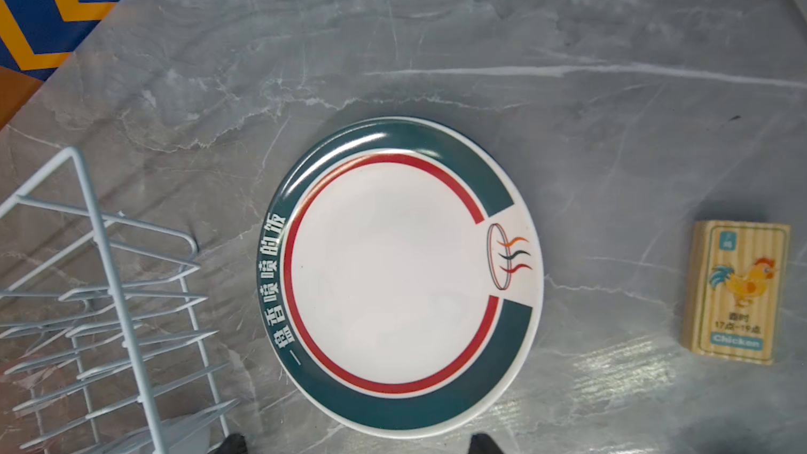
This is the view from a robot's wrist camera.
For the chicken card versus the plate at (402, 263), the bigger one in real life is the plate.
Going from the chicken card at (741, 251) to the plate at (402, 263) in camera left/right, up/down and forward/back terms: 14.8 centimetres left, 0.7 centimetres down and 6.4 centimetres forward.
